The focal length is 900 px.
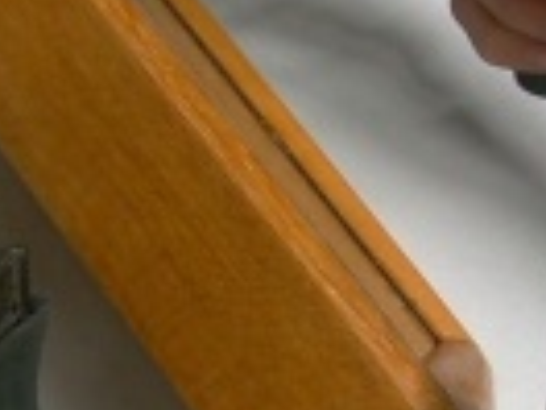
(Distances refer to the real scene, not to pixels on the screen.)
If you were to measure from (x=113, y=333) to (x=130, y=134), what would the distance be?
8.6 centimetres

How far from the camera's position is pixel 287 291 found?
3.80 inches

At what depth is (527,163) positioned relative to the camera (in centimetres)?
29.6

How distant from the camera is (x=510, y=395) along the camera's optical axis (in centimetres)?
22.7

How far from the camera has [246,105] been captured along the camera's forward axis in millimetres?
181

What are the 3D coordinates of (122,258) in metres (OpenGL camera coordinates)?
(-0.017, -0.006, -0.100)

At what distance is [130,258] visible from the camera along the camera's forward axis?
10.0 cm

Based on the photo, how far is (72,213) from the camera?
0.334ft

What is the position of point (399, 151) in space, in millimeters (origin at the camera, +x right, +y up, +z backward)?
(36, 15, -265)

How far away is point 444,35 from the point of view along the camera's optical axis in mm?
316

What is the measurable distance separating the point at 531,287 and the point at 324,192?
10.3 cm

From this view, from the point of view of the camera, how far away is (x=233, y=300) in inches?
3.84

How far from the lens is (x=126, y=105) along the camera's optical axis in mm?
102

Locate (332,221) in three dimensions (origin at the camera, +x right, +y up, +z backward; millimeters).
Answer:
(11, -4, -176)
